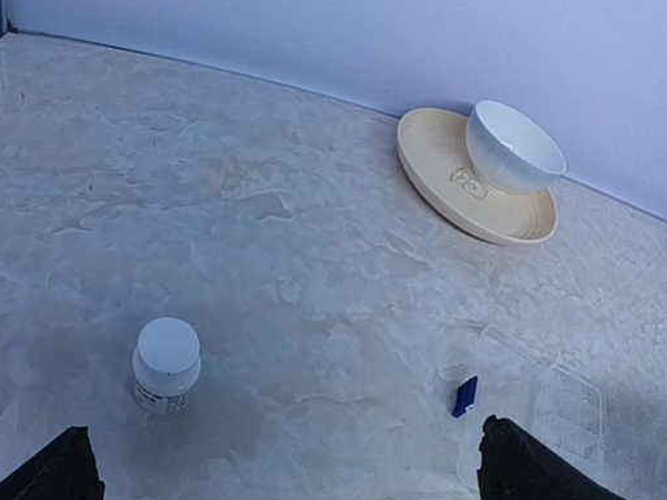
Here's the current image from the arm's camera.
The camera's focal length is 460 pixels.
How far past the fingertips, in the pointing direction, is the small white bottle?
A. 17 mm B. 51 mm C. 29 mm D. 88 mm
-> D
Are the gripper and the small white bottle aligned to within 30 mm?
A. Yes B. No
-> B
